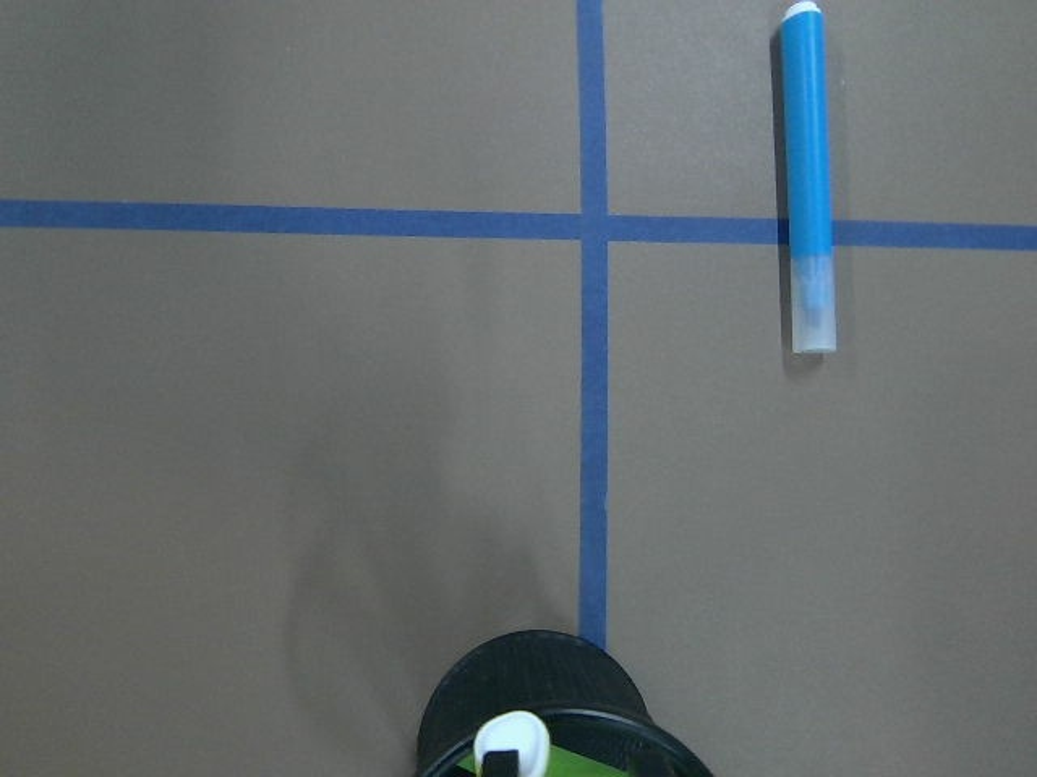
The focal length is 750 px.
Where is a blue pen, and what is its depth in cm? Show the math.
Location: (812, 300)
Edge pixels: (788, 178), (828, 176)
Apparent size = √((828 − 788)² + (178 − 176)²) = 40 px
Actual size ≈ 1.4 cm
Depth = focal length × actual size / apparent size = 750 × 1.4 / 40 = 26.2 cm
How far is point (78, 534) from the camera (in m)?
0.26
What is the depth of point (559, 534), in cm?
27.4
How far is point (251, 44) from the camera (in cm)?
28.1
